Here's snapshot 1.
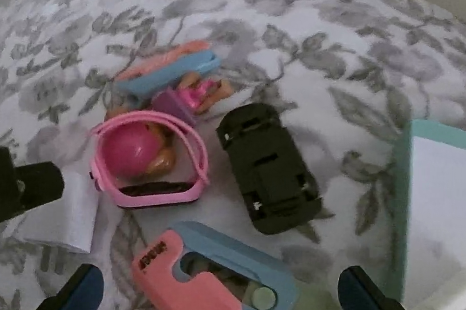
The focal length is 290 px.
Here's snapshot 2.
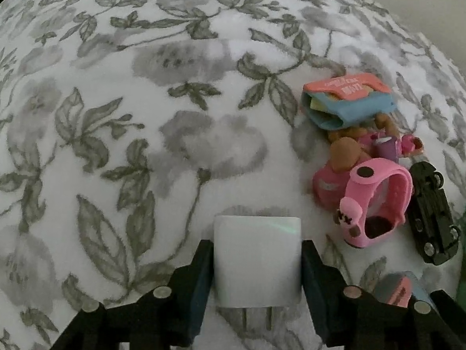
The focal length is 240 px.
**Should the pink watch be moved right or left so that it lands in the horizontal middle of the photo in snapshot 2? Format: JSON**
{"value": "left"}

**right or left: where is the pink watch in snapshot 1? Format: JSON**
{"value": "left"}

